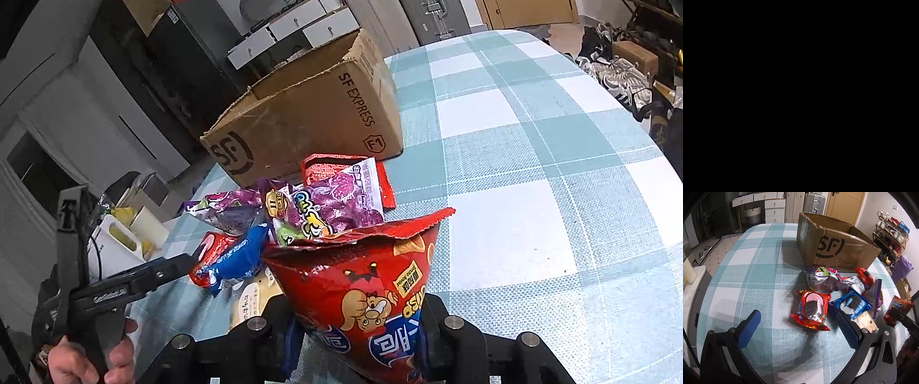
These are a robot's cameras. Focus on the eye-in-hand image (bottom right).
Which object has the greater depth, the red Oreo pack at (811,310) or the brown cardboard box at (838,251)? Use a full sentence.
Between the brown cardboard box at (838,251) and the red Oreo pack at (811,310), the one that lies farther from the camera is the brown cardboard box.

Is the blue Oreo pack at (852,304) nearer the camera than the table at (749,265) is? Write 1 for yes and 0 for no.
1

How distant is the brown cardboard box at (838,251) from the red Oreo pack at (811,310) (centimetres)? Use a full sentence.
The 3D distance between the red Oreo pack at (811,310) and the brown cardboard box at (838,251) comes to 15.0 centimetres.

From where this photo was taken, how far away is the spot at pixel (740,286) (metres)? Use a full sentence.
The depth of the spot at pixel (740,286) is 0.193 metres.

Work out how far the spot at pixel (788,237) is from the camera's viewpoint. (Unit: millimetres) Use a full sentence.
The spot at pixel (788,237) lies at roughly 357 millimetres from the camera.

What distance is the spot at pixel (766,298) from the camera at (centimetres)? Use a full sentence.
The depth of the spot at pixel (766,298) is 18.8 centimetres.

